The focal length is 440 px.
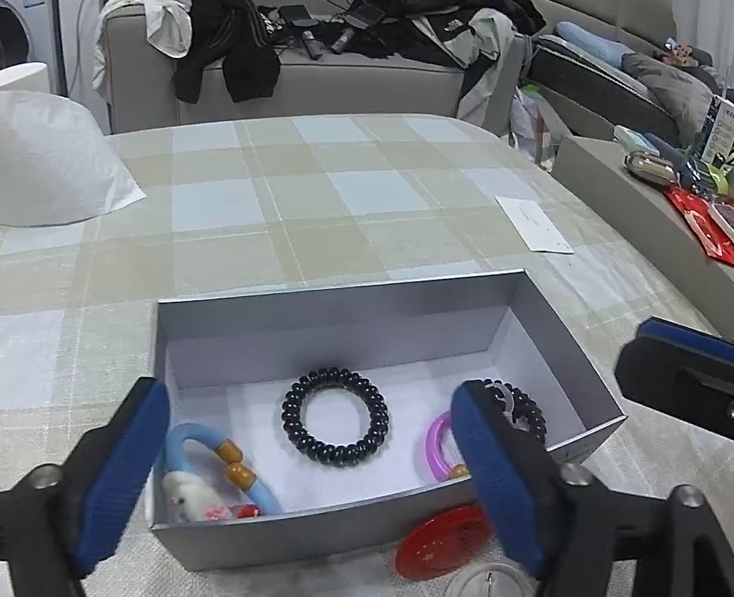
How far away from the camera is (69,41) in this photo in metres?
0.902

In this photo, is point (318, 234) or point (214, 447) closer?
point (214, 447)

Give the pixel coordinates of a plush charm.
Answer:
(194, 498)

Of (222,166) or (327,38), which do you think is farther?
(327,38)

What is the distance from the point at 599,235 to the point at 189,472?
419 millimetres

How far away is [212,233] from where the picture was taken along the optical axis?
306mm

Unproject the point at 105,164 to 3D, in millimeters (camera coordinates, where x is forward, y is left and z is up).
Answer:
(308, 216, 111)

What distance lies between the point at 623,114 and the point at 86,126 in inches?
74.82

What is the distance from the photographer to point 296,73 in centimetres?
106.0

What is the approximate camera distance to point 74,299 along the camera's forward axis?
0.235 meters

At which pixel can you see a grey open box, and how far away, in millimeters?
[344,303], 196 millimeters

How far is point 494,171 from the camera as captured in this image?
46.5cm

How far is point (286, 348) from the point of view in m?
0.205

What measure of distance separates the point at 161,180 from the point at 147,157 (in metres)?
0.056

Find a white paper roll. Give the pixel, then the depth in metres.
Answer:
(36, 146), 0.251 metres

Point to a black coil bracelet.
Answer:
(334, 415)

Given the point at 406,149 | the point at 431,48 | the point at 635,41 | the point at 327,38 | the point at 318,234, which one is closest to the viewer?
the point at 318,234

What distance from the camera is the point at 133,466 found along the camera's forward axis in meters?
0.079

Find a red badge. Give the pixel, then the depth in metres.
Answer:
(444, 543), 0.149 metres

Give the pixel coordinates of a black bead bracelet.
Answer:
(526, 414)

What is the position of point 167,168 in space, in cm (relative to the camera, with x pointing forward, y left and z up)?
(37.1, 18.6, 12.3)

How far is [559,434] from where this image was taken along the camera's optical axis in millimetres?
197

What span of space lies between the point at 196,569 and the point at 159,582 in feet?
0.057
